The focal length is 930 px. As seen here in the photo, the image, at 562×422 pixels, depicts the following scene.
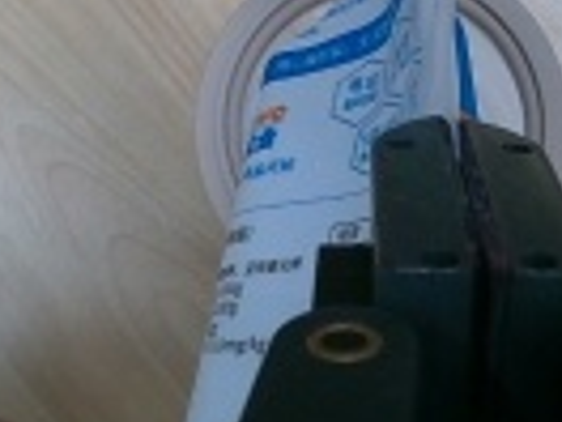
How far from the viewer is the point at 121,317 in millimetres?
285

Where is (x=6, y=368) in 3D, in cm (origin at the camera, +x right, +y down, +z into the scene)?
(-8.0, 4.6, 28.6)

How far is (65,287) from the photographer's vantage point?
287mm

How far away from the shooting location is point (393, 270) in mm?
82

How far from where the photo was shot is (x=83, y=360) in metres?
0.285

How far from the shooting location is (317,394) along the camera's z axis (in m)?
0.069

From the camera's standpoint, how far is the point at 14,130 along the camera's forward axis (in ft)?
0.957

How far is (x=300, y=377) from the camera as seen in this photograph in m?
0.071

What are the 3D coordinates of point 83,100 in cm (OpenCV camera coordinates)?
(-6.0, -3.4, 29.1)

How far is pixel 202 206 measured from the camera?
0.940 ft

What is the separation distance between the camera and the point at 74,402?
28.4 centimetres
